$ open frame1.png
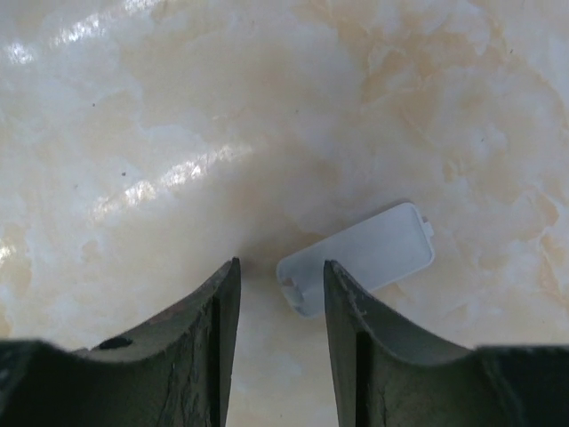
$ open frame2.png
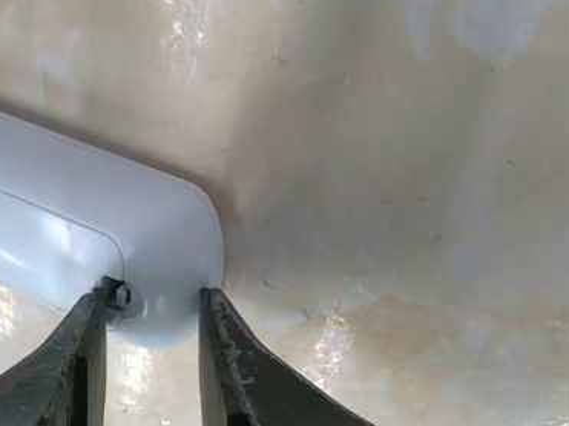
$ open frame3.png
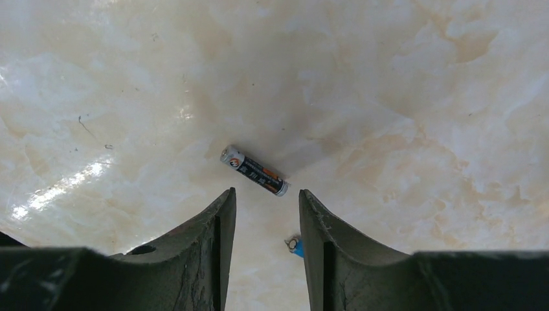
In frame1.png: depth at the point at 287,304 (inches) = 6.2
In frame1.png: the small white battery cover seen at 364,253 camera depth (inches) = 6.0
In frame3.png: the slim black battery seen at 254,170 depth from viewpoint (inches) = 6.1
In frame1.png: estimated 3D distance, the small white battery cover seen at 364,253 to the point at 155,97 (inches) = 3.9
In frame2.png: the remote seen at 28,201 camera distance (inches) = 5.4
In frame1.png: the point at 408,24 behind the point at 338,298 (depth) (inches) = 1.2
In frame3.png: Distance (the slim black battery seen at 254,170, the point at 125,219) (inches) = 3.4
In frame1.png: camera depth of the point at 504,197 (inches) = 5.9
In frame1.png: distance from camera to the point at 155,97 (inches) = 5.5
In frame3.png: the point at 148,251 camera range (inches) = 2.8
